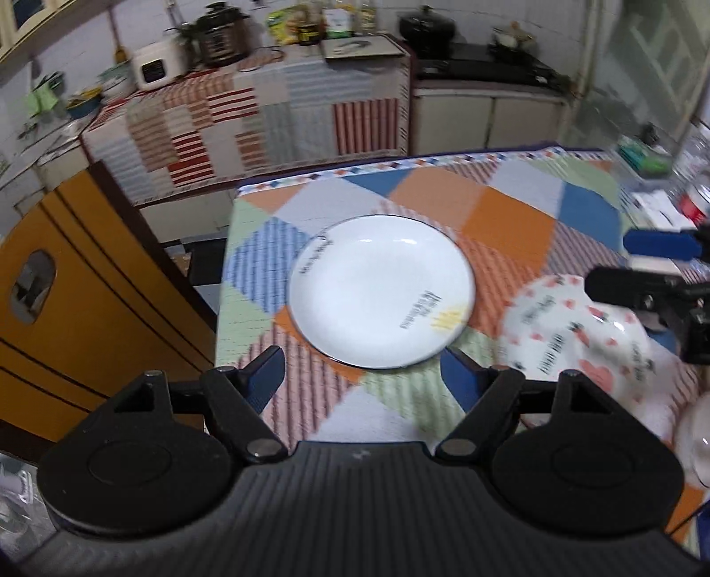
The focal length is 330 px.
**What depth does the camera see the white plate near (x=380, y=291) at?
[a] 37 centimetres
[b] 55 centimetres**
a

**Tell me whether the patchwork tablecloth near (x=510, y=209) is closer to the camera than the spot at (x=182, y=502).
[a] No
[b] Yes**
a

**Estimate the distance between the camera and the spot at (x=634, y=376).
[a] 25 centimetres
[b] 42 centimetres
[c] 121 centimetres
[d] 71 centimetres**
a

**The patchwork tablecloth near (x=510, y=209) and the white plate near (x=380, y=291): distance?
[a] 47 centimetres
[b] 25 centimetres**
b

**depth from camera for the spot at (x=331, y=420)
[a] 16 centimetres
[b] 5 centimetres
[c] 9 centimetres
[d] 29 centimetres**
d

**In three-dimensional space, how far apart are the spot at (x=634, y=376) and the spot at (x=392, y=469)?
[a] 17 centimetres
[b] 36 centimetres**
b

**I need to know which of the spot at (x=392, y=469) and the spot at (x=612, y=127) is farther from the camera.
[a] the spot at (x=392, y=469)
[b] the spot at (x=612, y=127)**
b

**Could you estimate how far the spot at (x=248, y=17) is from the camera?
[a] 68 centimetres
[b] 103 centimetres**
b

